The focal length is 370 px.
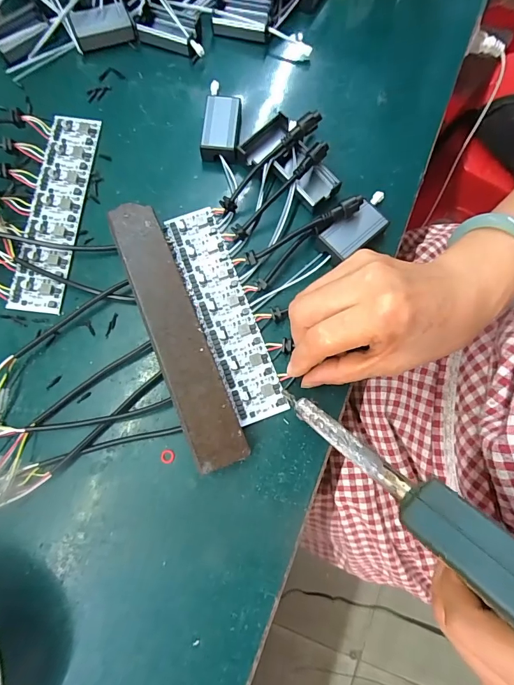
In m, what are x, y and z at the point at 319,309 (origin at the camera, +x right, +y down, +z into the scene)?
(0.038, -0.020, 0.227)

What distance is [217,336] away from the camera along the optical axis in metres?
0.280

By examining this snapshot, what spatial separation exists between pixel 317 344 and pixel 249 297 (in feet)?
0.290

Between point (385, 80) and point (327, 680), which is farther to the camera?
point (327, 680)

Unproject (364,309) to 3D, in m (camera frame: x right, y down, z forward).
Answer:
(0.058, -0.018, 0.204)

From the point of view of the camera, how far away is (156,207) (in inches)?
12.13

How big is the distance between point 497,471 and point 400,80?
33.8 cm

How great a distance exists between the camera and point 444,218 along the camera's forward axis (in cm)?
67.9

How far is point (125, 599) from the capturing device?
238mm

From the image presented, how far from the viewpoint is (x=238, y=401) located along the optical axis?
10.58 inches

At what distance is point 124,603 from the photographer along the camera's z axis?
0.778 feet

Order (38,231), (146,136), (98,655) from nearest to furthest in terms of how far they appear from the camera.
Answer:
1. (98,655)
2. (38,231)
3. (146,136)

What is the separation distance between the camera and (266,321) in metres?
0.284

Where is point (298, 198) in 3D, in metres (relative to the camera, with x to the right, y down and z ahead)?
(0.034, -0.119, 0.309)

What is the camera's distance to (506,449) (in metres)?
0.193

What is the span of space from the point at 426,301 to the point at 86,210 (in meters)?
0.267

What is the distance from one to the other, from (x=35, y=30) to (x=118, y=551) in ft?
1.438

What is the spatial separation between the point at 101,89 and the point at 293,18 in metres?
0.191

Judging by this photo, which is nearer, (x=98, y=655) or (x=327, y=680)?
(x=98, y=655)

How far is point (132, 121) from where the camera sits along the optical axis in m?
0.326

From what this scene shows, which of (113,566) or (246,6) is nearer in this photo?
(113,566)

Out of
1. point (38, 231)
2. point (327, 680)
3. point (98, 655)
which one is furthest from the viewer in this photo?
point (327, 680)

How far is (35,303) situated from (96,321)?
4.9 cm
